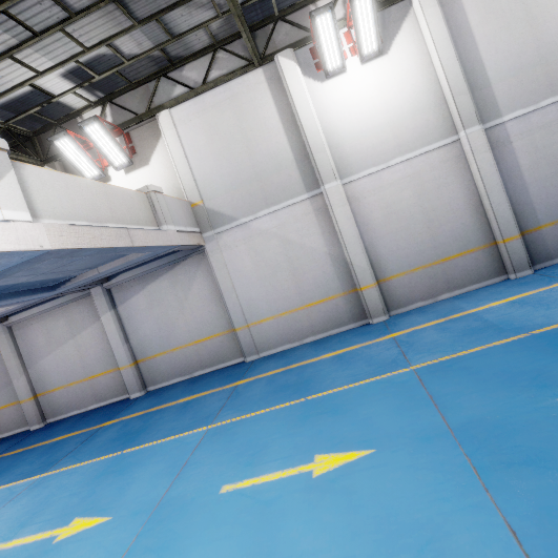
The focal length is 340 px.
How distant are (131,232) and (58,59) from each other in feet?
18.0

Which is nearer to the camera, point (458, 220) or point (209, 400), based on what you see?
point (209, 400)

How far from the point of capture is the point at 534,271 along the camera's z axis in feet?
28.7

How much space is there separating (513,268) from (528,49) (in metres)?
5.65

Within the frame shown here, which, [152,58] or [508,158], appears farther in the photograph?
[152,58]

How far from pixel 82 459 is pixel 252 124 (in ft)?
30.5

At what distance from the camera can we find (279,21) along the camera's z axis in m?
9.20

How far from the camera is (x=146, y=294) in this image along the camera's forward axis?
11.0 m

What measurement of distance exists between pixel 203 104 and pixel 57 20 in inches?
146

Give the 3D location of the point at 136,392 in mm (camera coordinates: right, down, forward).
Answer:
(-4603, 3633, 11183)

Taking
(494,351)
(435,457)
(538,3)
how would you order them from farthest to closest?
(538,3) → (494,351) → (435,457)

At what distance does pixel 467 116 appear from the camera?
27.7 ft

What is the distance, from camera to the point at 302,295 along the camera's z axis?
32.7 ft

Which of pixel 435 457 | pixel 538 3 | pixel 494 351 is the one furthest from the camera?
pixel 538 3

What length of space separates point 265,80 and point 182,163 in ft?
11.2

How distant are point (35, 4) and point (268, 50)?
17.9 feet

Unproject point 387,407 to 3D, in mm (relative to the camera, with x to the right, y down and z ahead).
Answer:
(1608, 1883, 5041)

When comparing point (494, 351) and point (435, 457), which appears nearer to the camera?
point (435, 457)

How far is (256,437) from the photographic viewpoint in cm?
562

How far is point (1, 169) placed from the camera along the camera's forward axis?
14.2 ft

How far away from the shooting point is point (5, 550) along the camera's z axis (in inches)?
203

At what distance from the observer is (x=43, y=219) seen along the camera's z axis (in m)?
4.96

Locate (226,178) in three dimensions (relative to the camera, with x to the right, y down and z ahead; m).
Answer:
(-1.56, -3.03, 9.92)
